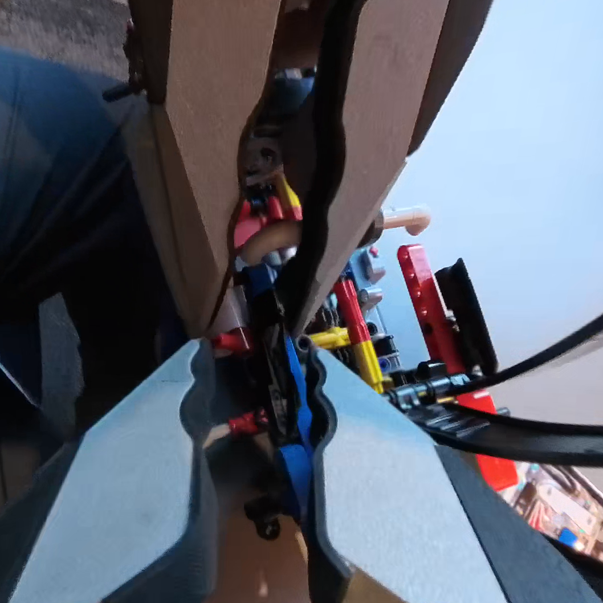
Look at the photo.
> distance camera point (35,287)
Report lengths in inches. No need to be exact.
It's 11 in away.
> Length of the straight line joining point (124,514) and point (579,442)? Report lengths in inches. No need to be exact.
4 in
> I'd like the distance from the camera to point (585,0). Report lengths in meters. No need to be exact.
I'd say 0.43 m.
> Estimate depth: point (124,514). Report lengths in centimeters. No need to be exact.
The depth is 7 cm.
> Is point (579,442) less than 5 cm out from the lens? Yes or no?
No
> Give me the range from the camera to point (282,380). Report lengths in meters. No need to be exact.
Roughly 0.15 m from the viewpoint.
